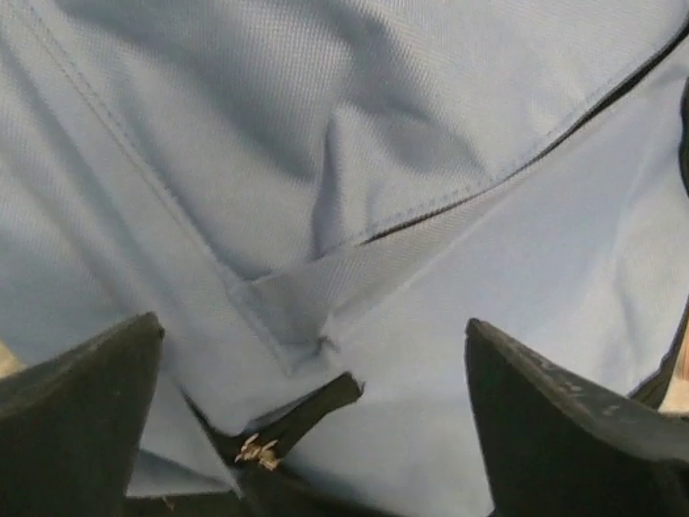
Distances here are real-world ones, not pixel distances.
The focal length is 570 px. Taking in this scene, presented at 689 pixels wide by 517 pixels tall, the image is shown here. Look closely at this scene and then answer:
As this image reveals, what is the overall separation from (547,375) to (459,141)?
146 millimetres

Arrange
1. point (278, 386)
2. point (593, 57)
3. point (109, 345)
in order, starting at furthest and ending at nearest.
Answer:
point (593, 57)
point (278, 386)
point (109, 345)

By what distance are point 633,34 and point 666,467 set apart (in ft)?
0.845

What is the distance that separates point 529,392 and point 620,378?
25.5 centimetres

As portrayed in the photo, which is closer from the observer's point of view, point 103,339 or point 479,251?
point 103,339

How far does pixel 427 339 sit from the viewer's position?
0.864 ft

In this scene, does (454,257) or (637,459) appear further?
(454,257)

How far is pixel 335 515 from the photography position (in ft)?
0.743

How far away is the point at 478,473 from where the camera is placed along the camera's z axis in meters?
0.291

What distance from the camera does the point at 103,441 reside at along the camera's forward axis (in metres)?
0.115

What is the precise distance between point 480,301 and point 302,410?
0.329 feet

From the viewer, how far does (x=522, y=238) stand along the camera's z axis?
27.4 cm

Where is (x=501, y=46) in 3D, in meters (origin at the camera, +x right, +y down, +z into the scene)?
(0.065, -0.087, 0.234)

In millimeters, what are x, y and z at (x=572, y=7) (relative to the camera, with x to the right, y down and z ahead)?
(99, -109, 247)

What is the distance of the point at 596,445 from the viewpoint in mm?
78

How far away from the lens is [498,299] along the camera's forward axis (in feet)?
0.911

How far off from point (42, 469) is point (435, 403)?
0.210 m

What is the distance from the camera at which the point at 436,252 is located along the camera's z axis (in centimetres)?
24.8

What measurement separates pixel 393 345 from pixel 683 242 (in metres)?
0.196

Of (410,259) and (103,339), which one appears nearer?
(103,339)

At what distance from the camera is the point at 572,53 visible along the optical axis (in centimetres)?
25.2

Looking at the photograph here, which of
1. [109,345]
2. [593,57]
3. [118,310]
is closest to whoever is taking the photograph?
[109,345]

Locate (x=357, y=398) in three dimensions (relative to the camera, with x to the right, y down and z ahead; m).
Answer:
(0.006, 0.062, 0.251)
